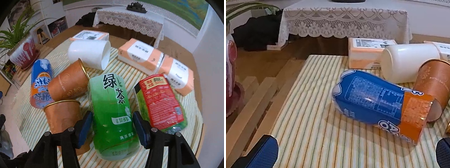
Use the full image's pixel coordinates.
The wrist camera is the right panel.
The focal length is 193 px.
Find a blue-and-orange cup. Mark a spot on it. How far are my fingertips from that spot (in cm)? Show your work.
Where the fingertips would meet: pixel (357, 129), depth ~ 13.1 cm
Blue-and-orange cup: pixel (381, 104), depth ~ 21.9 cm
Ahead = object depth - fingertip depth = 21.9 - 13.1 = 8.8 cm
Right of the fingertips ~ 2.8 cm
Down from the fingertips ~ -0.6 cm
Straight-line distance = sqrt(ahead**2 + right**2 + down**2) = sqrt(8.8**2 + 2.8**2 + (-0.6)**2) = 9.3 cm
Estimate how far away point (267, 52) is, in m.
1.236
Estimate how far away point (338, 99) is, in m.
0.241
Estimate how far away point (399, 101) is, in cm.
21.4
